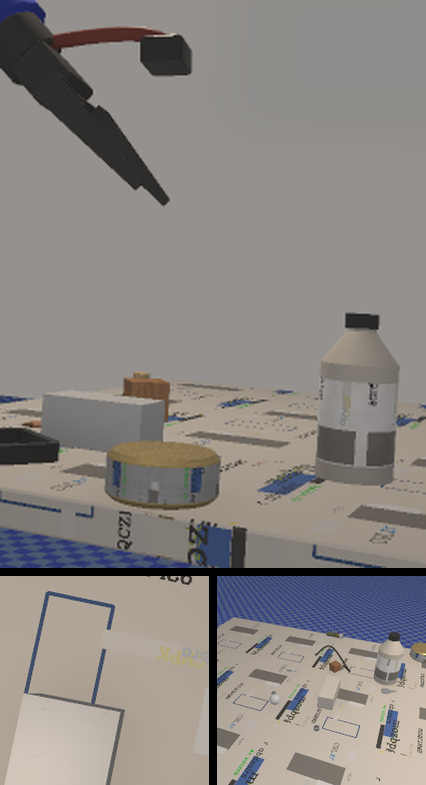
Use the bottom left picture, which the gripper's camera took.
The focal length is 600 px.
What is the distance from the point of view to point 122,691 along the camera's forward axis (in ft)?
1.166

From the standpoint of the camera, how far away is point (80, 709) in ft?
1.013

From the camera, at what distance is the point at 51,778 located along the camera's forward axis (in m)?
0.309

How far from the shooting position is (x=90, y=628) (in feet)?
1.174
